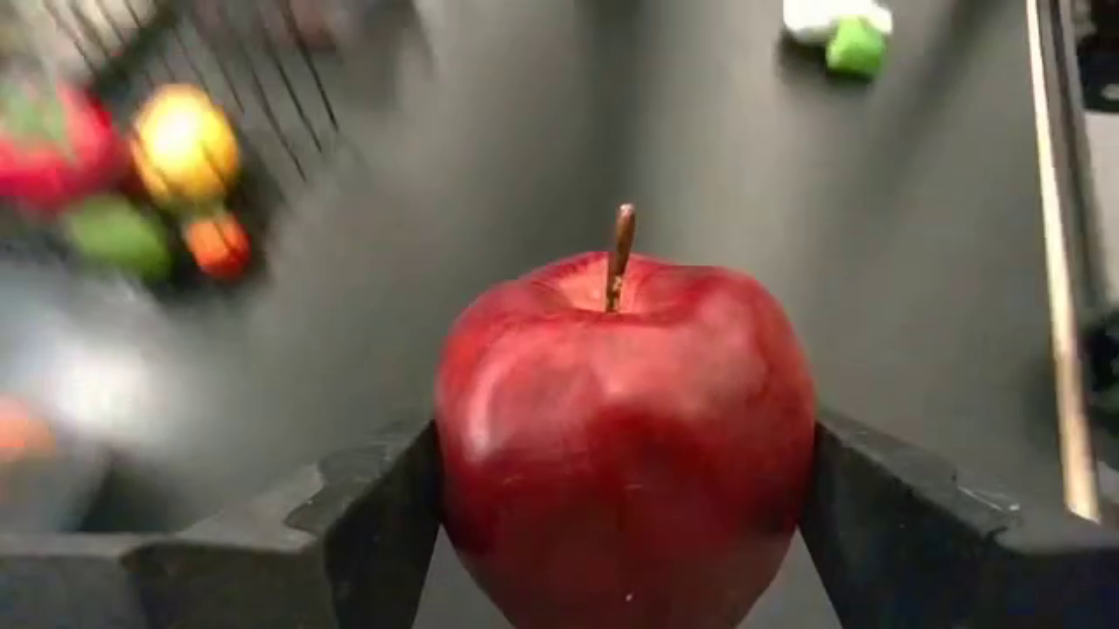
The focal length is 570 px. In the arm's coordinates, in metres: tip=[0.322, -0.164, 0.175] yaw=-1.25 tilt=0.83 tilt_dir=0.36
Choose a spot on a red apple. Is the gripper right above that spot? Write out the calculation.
Red apple: at (625, 435)
Spot straight below the gripper: (616, 418)
Offset right in the image ≈ -0.001 m
Offset up in the image ≈ -0.012 m
Image right, in the arm's axes = (cos(yaw), sin(yaw)) = (cos(-1.25), sin(-1.25)) = (0.315, -0.949)
Image up, in the arm's axes = (-sin(yaw), cos(yaw)) = (0.949, 0.315)
Move = offset right × image right + offset up × image up = -0.001 × (0.315, -0.949) + (-0.012) × (0.949, 0.315) = (-0.012, -0.003) m
New position = tip + move = (0.322, -0.164) + (-0.012, -0.003) = (0.310, -0.167) m
Distance to move = √((-0.012)² + (-0.003)²) = 0.012 m
Lined up (within 0.02 m)? 0.012 < 0.02, so yes
